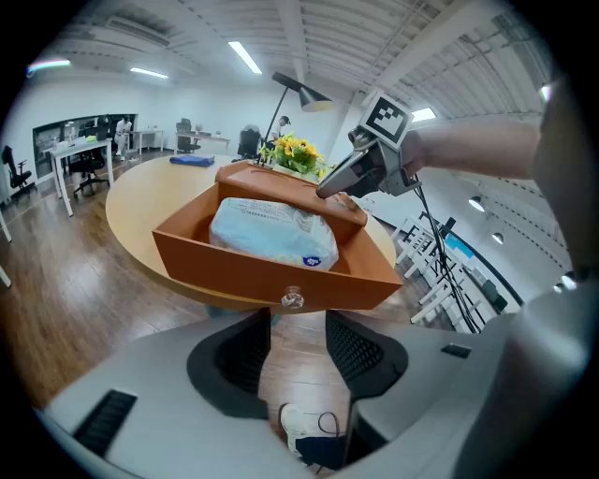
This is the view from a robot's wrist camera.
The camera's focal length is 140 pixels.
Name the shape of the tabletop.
Round
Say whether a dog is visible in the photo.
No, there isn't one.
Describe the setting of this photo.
It is a bright, office-like room with a wooden floor, white walls, desks and chairs.
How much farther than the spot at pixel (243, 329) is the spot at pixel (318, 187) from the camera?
167 millimeters.
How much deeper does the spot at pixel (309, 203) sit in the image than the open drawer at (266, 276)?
81 millimeters.
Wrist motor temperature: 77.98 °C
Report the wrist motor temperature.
The wrist motor temperature is 77.98 °C.
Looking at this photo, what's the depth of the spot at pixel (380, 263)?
183 millimeters.
